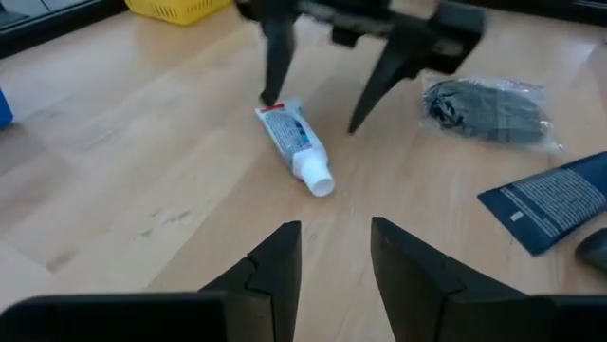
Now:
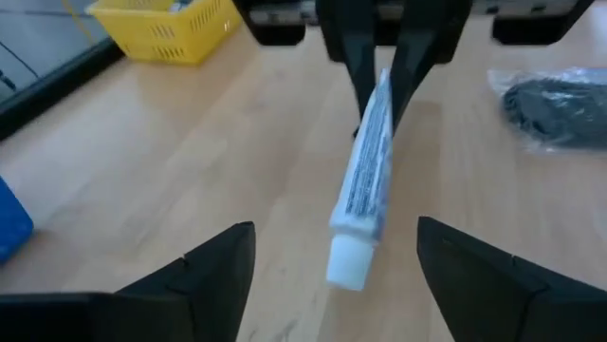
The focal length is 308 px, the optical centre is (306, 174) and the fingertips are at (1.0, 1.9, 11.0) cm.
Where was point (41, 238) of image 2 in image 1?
[14, 129]
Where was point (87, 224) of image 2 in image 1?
[57, 126]
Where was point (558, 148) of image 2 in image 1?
[452, 134]
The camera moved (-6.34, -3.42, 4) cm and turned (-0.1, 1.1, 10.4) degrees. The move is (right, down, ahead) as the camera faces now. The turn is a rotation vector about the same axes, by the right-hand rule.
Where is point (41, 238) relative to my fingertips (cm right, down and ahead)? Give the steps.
Match in image 1: (14, 129)
Lens distortion: small
With the camera's turn undone = (14, 129) rotated by (0.1, -1.1, -10.4) degrees = (-1, 183)
Parallax in y = 183 - 238 = -55 px
Pixels from centre = 183 - 174 = 9 px
Depth = (focal length * move down - pixels from centre * move ahead) / parallax = (308 * (-3.42) - 9 * 4) / (-55) = (-1053.36 - 36) / (-55) = -1089.36 / (-55) = 19.8 cm
Right of the camera: about -17.3 cm
Down from the camera: about 4.2 cm
Offset = (right, down, depth) - fingertips = (-17.3, 4.2, 19.8) - (1.0, 1.9, 11.0) = (-18.3, 2.3, 8.8) cm
Would closing now pinch that exact spot? no
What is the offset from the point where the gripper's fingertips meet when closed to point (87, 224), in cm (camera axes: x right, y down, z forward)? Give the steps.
Match in image 1: (57, 126)
Lens distortion: small
With the camera's turn undone = (57, 126) rotated by (0.1, -1.1, -10.4) degrees = (42, 172)
Parallax in y = 172 - 224 = -52 px
Pixels from centre = 172 - 174 = -2 px
Depth = (focal length * move down - pixels from centre * move ahead) / parallax = (308 * (-3.42) - (-2) * 4) / (-52) = (-1053.36 - (-8)) / (-52) = -1045.36 / (-52) = 20.1 cm
Right of the camera: about -14.5 cm
Down from the camera: about 3.3 cm
Offset = (right, down, depth) - fingertips = (-14.5, 3.3, 20.1) - (1.0, 1.9, 11.0) = (-15.5, 1.4, 9.1) cm
Would closing now pinch that exact spot? no
